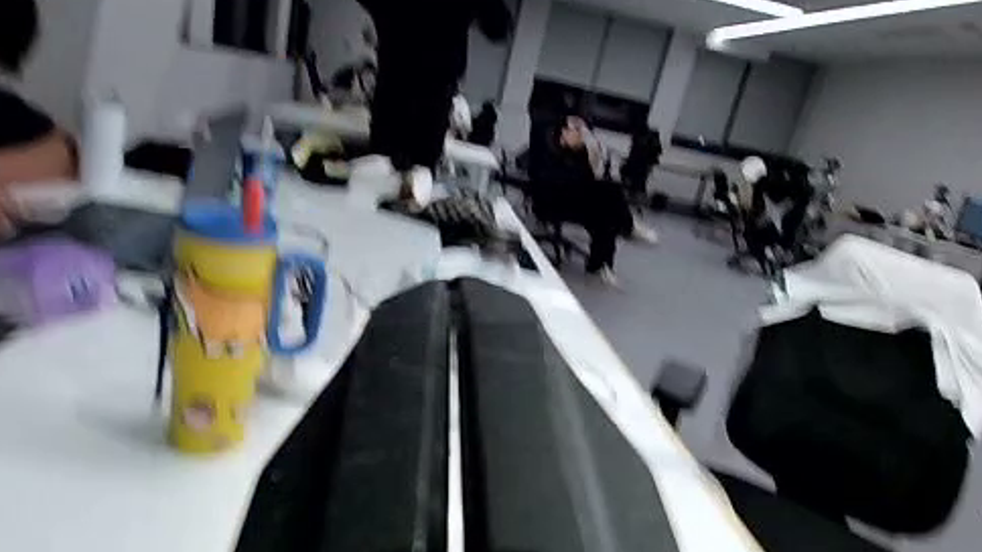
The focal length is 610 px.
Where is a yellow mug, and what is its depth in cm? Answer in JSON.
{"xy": [230, 270], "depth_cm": 50.7}
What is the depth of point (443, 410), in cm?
6.8
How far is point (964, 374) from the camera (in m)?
1.320
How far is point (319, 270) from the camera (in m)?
0.566
